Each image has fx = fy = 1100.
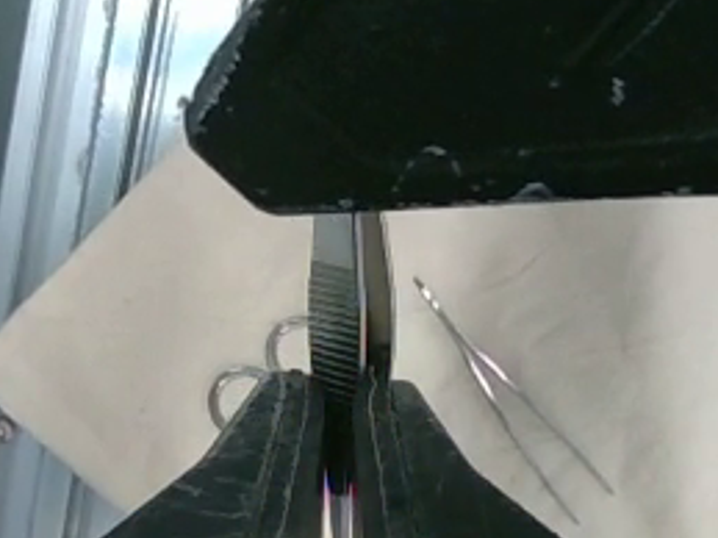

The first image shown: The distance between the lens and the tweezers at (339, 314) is fourteen centimetres.
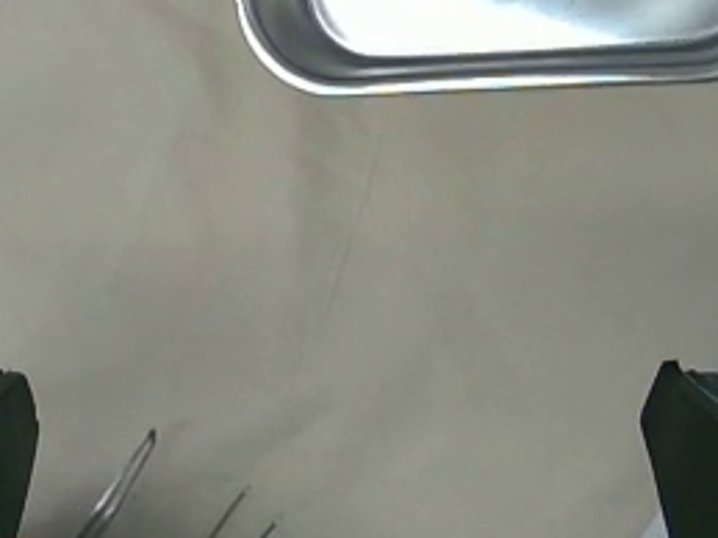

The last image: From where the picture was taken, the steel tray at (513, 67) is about thirty-four centimetres away.
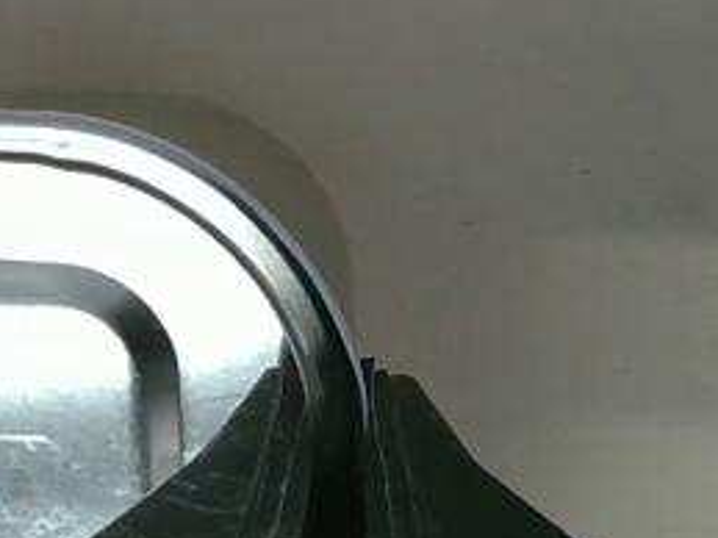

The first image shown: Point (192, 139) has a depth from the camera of ten centimetres.
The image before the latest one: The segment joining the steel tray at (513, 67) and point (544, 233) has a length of five centimetres.
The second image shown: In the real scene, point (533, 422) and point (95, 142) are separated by eighteen centimetres, point to point.
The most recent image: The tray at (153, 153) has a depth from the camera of fourteen centimetres.
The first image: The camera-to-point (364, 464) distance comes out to eleven centimetres.
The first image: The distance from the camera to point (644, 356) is thirty-eight centimetres.
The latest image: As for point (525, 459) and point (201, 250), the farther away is point (525, 459).
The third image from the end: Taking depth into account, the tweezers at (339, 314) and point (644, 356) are twenty-five centimetres apart.
